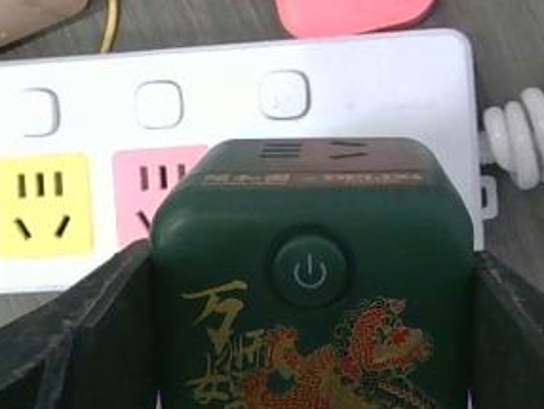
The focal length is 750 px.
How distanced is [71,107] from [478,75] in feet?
0.462

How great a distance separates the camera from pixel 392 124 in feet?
0.767

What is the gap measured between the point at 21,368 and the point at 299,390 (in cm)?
5.9

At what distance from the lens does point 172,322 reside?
13.3 cm

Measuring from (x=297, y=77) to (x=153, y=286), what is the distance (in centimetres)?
12.1

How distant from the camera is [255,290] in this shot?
5.09 inches

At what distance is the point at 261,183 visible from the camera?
0.430 feet

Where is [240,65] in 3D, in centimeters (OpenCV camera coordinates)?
(-1.0, -4.5, 24.1)

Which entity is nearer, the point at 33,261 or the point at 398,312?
the point at 398,312

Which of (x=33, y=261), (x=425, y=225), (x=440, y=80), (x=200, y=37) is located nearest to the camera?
(x=425, y=225)

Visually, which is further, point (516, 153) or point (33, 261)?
point (33, 261)

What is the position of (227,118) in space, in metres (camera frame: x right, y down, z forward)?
(-0.014, -0.028, 0.242)

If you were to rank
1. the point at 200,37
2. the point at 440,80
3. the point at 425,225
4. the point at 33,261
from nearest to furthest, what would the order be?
1. the point at 425,225
2. the point at 440,80
3. the point at 33,261
4. the point at 200,37

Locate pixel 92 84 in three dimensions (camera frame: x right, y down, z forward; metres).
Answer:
(-0.059, -0.039, 0.248)

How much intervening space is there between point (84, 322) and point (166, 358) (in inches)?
1.37

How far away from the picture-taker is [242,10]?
272 millimetres

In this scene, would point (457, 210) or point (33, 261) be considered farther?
point (33, 261)

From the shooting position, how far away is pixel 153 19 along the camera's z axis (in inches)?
10.92

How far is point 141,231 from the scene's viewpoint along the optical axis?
0.249 metres

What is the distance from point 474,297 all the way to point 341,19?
0.143 m

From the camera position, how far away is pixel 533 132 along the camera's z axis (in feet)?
0.773

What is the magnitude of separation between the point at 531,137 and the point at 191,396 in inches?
5.96

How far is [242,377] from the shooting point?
13.3cm
